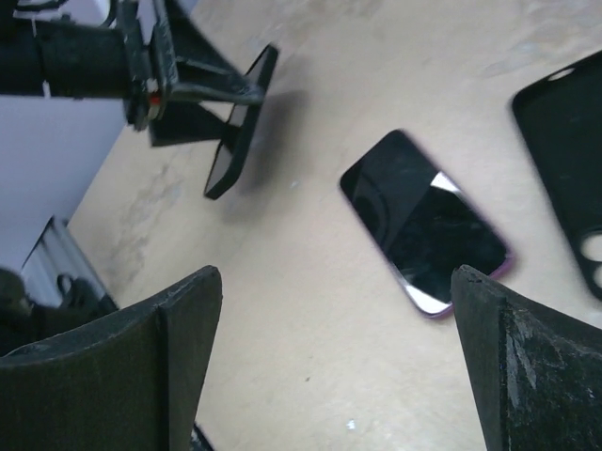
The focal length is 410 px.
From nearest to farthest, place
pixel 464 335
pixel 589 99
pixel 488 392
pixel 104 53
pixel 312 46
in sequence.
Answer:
pixel 488 392, pixel 464 335, pixel 589 99, pixel 104 53, pixel 312 46

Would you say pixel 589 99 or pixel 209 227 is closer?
pixel 589 99

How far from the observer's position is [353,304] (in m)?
0.302

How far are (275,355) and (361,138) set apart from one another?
7.70 inches

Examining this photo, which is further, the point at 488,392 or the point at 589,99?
the point at 589,99

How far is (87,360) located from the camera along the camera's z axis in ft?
0.243

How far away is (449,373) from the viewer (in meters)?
0.242

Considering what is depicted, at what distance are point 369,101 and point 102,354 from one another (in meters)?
0.328

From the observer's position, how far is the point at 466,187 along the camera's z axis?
275 mm

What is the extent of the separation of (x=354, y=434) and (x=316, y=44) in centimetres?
37.3

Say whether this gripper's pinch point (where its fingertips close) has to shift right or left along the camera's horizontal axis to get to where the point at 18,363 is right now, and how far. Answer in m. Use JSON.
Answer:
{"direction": "left", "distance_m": 0.054}

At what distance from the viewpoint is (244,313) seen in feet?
1.212

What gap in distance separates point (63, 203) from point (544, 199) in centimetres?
71.1

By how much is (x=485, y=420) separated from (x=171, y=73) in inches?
11.61

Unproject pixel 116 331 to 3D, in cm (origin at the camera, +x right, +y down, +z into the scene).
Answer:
(-3.9, 2.3, 9.0)

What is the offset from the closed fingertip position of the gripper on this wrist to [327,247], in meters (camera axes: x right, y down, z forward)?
(0.009, 0.000, 0.186)

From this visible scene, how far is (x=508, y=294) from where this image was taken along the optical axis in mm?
106

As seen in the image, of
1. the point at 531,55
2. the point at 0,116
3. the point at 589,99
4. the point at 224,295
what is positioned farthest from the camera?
the point at 0,116

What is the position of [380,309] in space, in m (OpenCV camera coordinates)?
(0.057, 0.060, 0.287)

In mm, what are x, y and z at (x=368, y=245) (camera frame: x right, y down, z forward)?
(52, 16, 311)

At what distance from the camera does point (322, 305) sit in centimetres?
31.9

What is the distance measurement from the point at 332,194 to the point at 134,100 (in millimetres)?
175

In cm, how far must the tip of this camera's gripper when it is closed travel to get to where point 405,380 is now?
14.8

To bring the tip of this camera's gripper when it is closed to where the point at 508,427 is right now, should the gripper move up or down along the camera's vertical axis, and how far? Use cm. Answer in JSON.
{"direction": "down", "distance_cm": 3.2}

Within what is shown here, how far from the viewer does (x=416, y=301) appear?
0.862 feet

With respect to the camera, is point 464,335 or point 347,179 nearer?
point 464,335

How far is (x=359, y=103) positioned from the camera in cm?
36.7
